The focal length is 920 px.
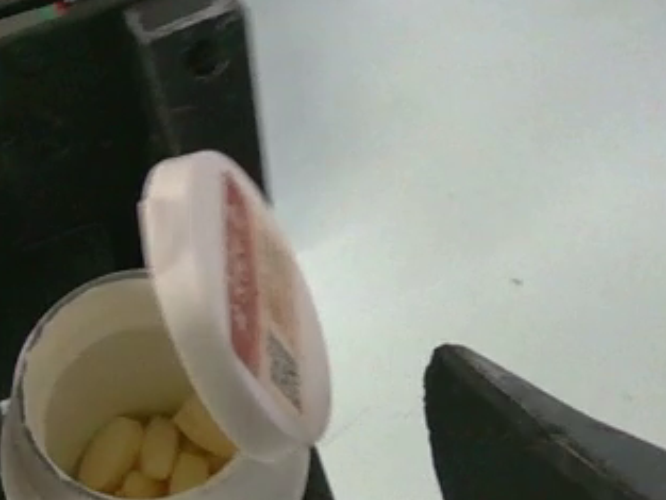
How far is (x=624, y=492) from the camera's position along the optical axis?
9.1 cm

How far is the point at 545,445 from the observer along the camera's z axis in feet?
0.347

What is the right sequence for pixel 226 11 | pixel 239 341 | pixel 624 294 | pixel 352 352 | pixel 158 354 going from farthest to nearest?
pixel 352 352 > pixel 624 294 > pixel 226 11 > pixel 158 354 > pixel 239 341

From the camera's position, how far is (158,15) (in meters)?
0.167

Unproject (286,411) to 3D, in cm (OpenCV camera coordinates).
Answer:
(-0.6, 2.1, 11.8)

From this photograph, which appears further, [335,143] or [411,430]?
[335,143]

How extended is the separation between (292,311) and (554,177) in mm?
387

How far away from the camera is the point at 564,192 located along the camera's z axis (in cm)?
49.2

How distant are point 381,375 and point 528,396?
356 mm

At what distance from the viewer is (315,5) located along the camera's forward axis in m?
0.627

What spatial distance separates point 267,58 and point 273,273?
507 millimetres

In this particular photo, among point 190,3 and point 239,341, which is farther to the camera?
point 190,3

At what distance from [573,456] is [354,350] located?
38.7cm

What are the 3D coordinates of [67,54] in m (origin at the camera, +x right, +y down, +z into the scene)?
(-0.051, -0.038, 0.170)

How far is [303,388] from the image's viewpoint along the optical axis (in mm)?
126

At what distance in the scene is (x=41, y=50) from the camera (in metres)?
0.166

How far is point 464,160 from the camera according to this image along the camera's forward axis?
522 mm

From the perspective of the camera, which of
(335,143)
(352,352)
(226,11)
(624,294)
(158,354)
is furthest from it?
(335,143)

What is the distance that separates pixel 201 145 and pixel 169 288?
0.240 feet

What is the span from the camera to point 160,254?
113mm

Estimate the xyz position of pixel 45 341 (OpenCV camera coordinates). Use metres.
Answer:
(-0.043, 0.014, 0.133)

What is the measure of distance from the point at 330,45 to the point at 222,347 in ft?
1.678

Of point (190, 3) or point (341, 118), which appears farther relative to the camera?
point (341, 118)
